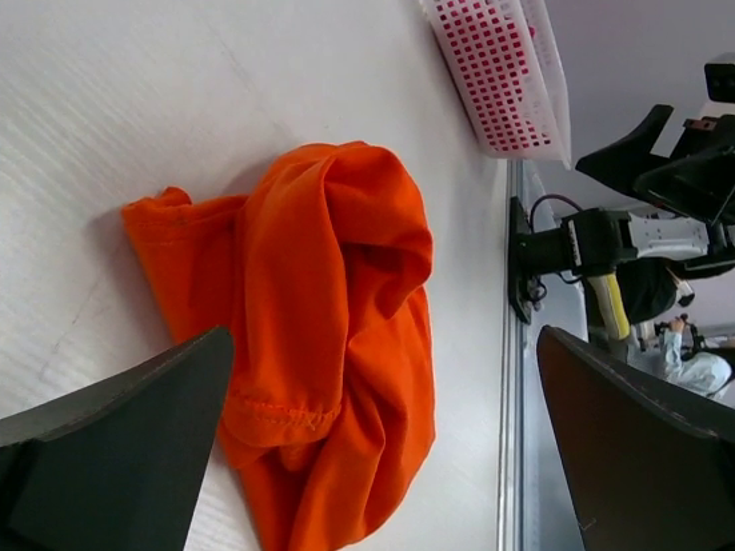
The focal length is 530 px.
The 3D distance between pixel (127, 527) and pixel (219, 158) comes to 19.8 cm.
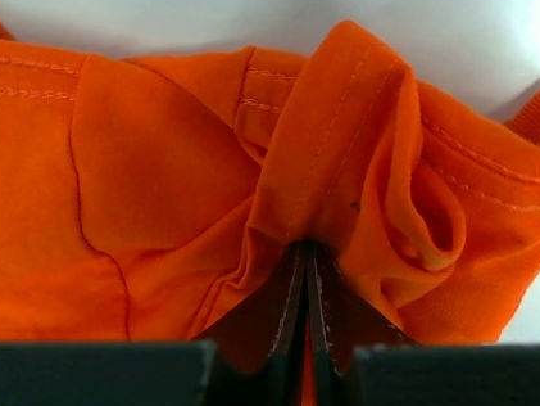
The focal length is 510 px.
The 3D distance between pixel (420, 370) and pixel (499, 1) comes to 11.3 cm.
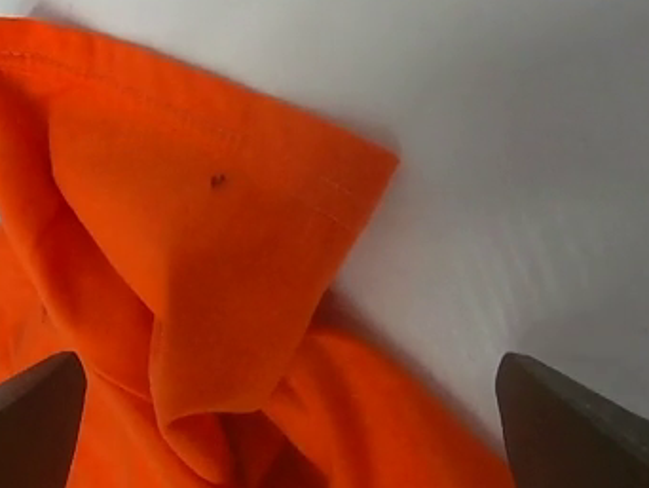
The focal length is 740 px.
The 3D distance between pixel (232, 101) and pixel (380, 266) comes to 5.6 cm.
